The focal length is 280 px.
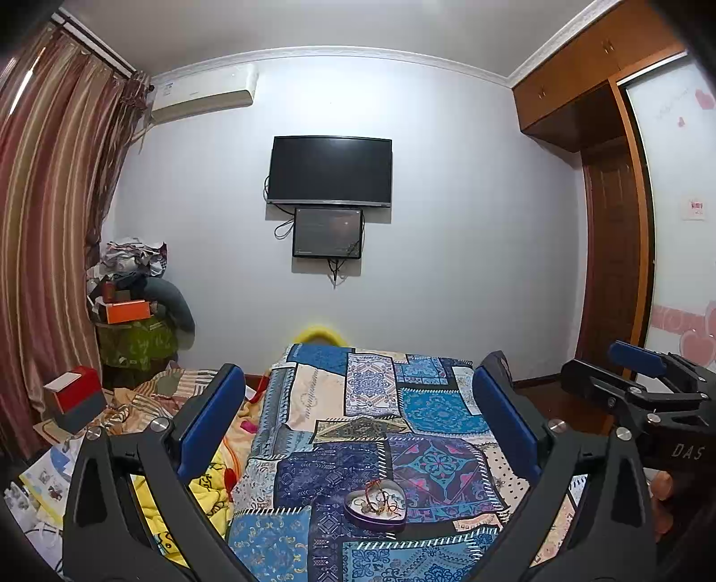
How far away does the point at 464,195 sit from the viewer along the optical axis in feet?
5.399

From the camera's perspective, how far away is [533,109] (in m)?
1.397

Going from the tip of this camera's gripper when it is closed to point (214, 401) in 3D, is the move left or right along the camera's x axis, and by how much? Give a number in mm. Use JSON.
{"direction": "left", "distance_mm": 55}

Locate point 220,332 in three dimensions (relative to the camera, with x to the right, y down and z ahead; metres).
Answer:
(-0.907, 0.288, 1.626)

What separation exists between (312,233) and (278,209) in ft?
0.935

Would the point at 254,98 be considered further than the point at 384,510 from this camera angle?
Yes

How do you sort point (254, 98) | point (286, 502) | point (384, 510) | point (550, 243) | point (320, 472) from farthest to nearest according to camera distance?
point (550, 243) > point (254, 98) > point (320, 472) > point (286, 502) > point (384, 510)

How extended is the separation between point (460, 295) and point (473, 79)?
67.03 inches

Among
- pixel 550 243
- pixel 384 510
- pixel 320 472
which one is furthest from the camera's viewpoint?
pixel 550 243

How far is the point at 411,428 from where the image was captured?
24.07 inches

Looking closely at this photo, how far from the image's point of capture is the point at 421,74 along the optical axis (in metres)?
1.531

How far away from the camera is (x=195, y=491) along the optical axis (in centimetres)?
36.1

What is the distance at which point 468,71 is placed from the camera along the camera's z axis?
61.01 inches

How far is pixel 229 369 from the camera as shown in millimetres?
107

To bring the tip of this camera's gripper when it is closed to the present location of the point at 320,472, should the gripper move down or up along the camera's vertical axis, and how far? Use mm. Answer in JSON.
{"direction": "down", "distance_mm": 299}

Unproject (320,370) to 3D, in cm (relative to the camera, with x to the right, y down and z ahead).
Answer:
(-12.9, 27.2, 87.5)

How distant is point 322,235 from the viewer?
60.40 inches

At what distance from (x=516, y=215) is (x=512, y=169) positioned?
0.352 metres

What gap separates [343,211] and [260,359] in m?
1.064

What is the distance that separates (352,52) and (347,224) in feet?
4.559

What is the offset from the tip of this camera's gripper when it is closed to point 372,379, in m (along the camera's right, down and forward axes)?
(0.047, 0.274, 0.768)

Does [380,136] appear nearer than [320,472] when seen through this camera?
No

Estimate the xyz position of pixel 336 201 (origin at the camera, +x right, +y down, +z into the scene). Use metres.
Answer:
(-0.130, -0.500, 1.523)

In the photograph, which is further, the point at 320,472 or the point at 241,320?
the point at 241,320

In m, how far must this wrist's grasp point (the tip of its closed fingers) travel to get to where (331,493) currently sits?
0.393

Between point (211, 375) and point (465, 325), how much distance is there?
1532 mm

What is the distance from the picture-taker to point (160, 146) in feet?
4.756
